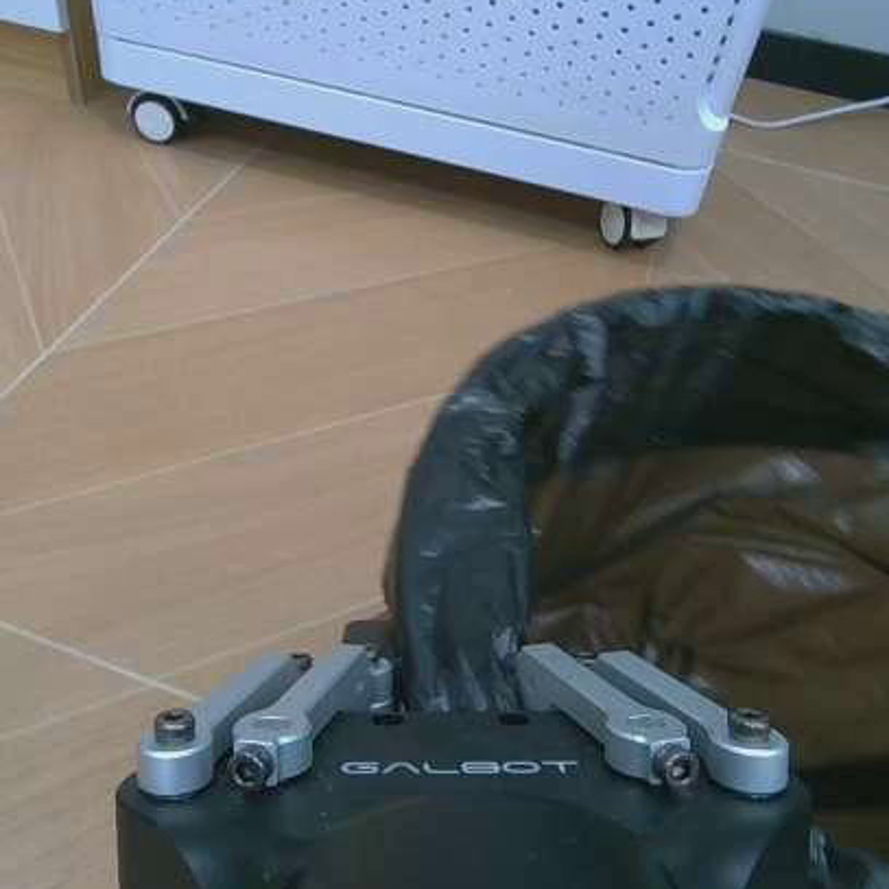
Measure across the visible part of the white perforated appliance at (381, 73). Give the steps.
Actual size ≈ 55.9 cm
Edges: (105, 73), (743, 73)
Size in the image = 743 − 105 = 638 px
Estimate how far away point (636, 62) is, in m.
0.646
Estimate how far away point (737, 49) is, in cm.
62.9
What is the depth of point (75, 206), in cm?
75.8
